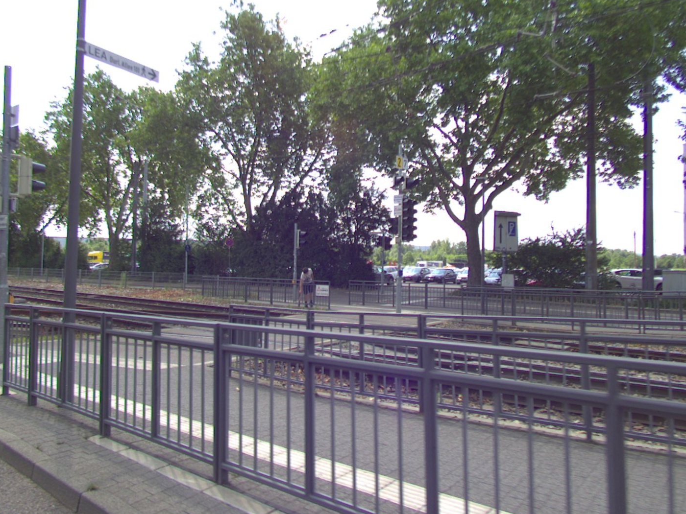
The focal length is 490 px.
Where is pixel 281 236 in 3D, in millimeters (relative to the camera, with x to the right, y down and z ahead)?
(-4249, -1351, 33241)

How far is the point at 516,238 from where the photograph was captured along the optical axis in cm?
2516

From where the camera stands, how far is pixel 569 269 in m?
25.1

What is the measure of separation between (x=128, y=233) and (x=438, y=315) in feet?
134

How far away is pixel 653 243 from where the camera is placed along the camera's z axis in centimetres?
2218

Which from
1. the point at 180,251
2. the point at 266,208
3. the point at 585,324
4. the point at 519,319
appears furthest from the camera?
the point at 180,251

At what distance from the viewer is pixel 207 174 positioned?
1525 inches

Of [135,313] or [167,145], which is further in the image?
[167,145]

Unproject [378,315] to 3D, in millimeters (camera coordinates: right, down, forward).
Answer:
(872, 1442, 12582)

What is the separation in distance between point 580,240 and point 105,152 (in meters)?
40.7

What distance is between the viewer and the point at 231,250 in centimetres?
3873

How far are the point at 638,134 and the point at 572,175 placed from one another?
7463mm

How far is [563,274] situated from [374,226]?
10.0 metres

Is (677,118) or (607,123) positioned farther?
(607,123)

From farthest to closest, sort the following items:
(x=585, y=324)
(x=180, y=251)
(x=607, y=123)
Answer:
(x=180, y=251) → (x=607, y=123) → (x=585, y=324)

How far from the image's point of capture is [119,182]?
170 feet

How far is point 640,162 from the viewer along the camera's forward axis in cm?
2696

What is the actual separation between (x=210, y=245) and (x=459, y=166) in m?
20.5

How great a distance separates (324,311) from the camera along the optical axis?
43.8 ft

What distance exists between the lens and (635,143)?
27.0 m

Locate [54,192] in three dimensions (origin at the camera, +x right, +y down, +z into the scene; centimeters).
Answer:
(-3403, -740, 5532)

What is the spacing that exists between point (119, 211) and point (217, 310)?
40219mm
